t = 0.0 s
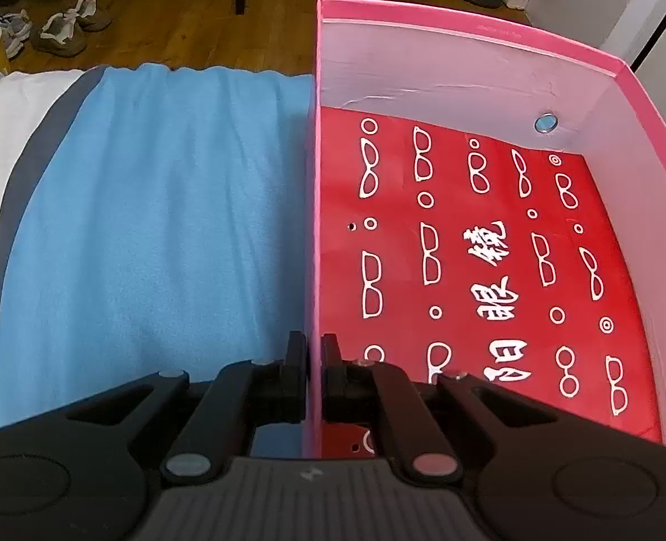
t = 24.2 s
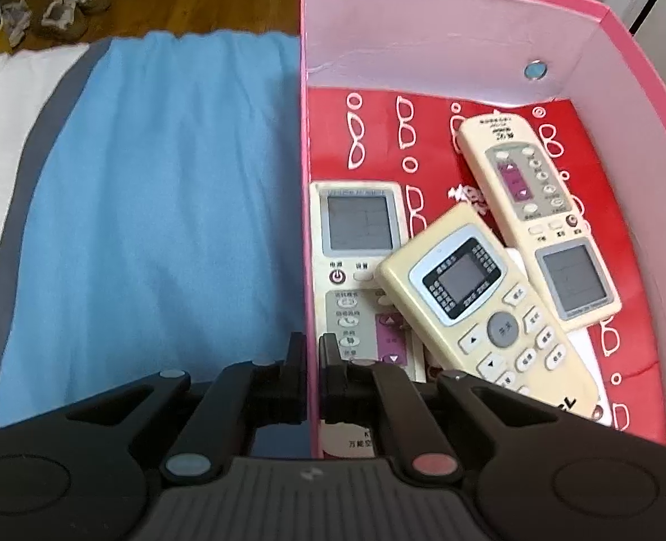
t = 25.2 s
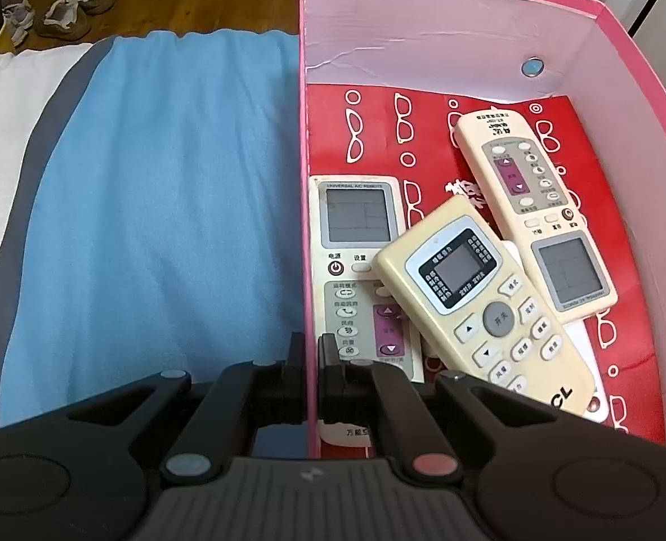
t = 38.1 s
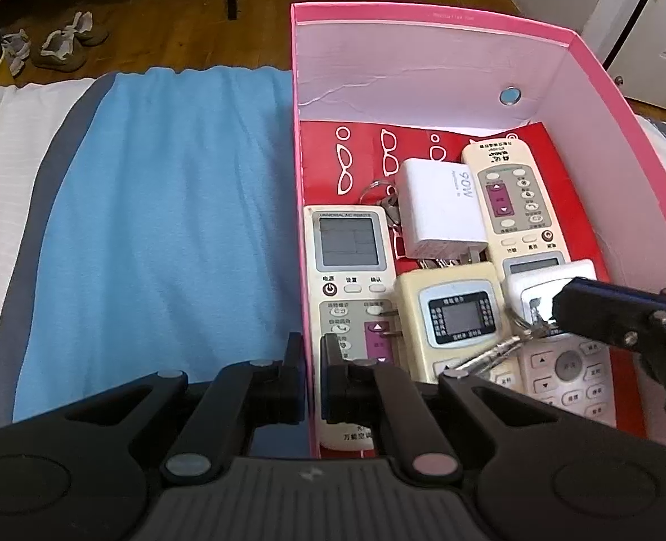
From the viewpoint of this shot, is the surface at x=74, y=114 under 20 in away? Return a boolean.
True
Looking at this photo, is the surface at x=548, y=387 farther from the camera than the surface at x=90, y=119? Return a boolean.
False
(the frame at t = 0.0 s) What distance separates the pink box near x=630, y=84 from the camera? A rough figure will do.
Approx. 8 in.
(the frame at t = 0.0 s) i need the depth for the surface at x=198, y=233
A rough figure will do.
Approx. 9 in.
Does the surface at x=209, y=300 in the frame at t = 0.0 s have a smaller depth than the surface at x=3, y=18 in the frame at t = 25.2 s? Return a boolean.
True
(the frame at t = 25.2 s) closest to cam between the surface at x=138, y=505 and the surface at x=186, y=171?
The surface at x=138, y=505.
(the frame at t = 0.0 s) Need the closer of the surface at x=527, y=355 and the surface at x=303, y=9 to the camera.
The surface at x=527, y=355.
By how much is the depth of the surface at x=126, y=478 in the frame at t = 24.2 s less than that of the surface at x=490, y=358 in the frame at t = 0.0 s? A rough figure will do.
5 in.
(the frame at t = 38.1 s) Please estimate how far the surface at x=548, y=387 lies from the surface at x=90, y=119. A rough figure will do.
Approx. 15 in.
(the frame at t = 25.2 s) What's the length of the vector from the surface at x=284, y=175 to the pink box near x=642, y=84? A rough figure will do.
Approx. 9 in.
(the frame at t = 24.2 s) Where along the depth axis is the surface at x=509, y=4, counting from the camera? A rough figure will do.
Approx. 8 in.
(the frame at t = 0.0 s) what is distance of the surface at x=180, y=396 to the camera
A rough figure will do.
Approx. 3 in.
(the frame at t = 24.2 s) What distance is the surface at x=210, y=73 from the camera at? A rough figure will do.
Approx. 11 in.
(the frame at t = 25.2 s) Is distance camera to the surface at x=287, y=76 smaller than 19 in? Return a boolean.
True
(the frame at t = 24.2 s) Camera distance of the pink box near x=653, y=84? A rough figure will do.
Approx. 7 in.
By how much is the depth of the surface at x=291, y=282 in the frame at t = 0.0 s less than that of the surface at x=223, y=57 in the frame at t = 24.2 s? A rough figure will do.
2 in.
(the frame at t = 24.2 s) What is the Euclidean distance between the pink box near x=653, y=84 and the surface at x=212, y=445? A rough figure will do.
Approx. 10 in.
